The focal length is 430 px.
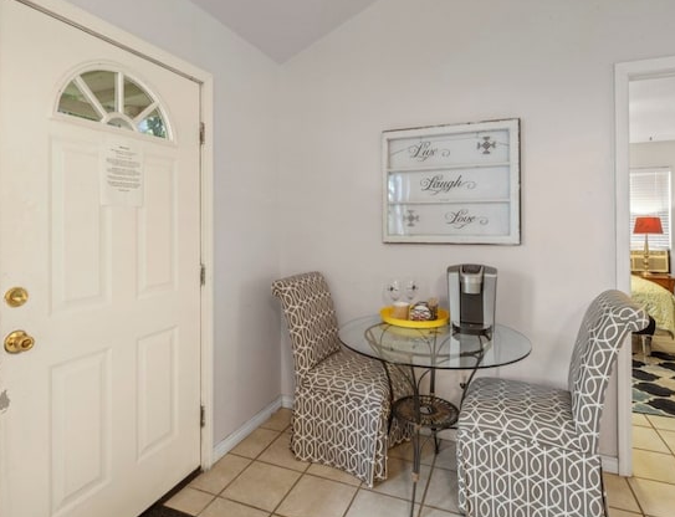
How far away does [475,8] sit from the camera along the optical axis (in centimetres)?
242

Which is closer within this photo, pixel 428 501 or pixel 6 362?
pixel 6 362

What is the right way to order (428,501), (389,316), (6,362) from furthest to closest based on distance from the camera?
(389,316) → (428,501) → (6,362)

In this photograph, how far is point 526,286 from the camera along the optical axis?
2376 mm

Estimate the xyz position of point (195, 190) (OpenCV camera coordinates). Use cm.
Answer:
(-71, -34, 213)

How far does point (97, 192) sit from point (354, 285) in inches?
62.8

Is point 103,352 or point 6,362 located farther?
point 103,352

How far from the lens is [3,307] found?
135 cm

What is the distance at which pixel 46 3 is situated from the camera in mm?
1428

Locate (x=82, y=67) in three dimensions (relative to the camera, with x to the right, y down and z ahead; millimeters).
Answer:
(-944, -707, 1565)

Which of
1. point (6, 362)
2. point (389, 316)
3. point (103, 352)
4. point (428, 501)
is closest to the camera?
point (6, 362)

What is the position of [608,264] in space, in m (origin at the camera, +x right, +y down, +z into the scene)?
(1.38, 0.03, 2.21)

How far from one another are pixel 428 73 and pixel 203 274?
1.74 metres

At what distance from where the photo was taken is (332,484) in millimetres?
2130

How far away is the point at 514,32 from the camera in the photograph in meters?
2.35

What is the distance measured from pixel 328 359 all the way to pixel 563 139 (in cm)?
174

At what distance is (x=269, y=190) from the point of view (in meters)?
2.80

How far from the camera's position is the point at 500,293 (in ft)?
7.97

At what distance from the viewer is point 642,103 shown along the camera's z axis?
13.6 feet

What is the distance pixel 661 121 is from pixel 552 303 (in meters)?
3.91

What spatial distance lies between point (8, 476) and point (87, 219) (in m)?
0.90

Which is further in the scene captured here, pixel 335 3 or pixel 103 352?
pixel 335 3

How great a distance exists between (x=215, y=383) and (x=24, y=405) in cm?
100
